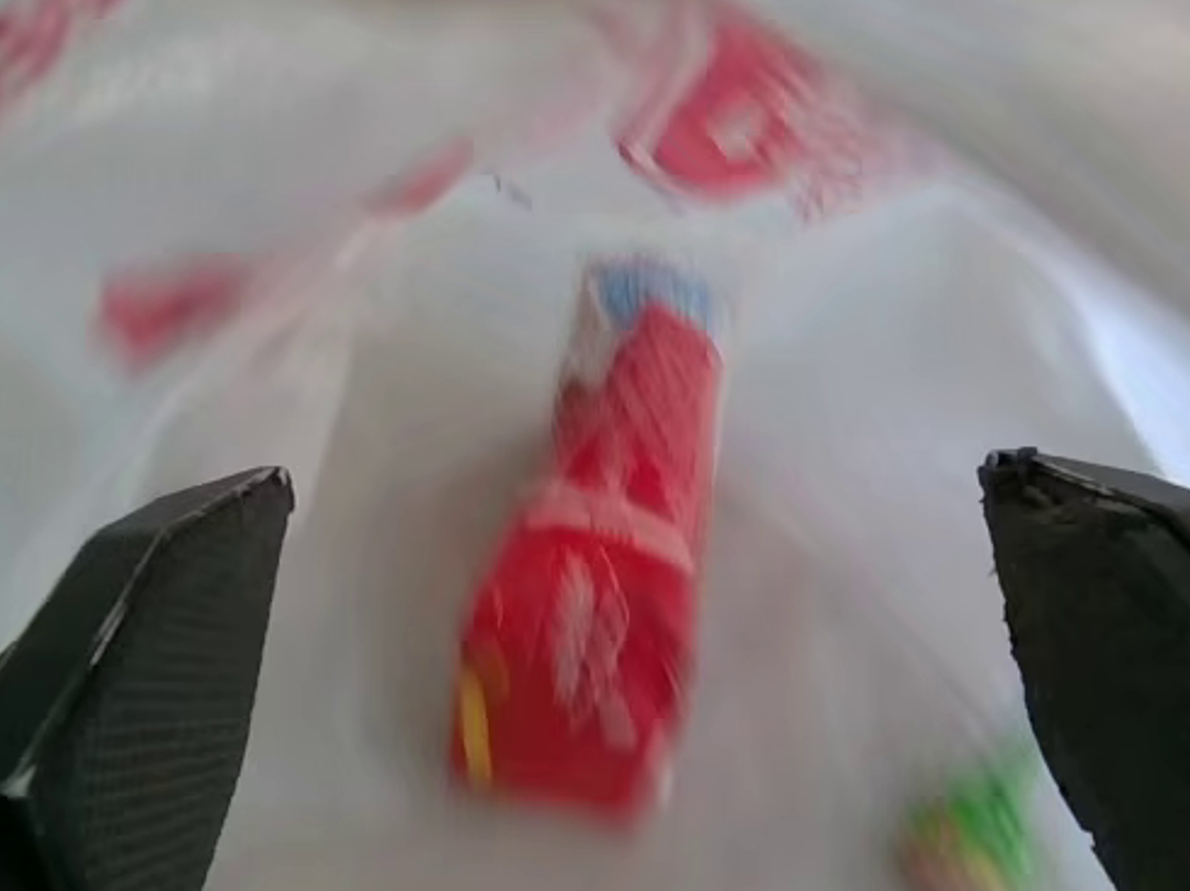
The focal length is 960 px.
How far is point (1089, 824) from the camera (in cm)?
8.0
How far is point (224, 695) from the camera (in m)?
0.08
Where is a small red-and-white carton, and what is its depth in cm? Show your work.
Position in the image: (588, 540)
Edges: (513, 522), (699, 553)
Size in the image = √((699 - 513)² + (553 - 522)²) = 189 px
Actual size ≈ 3.7 cm
Depth = focal length × actual size / size in the image = 960 × 3.7 / 189 = 18.8 cm
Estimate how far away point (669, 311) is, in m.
0.22
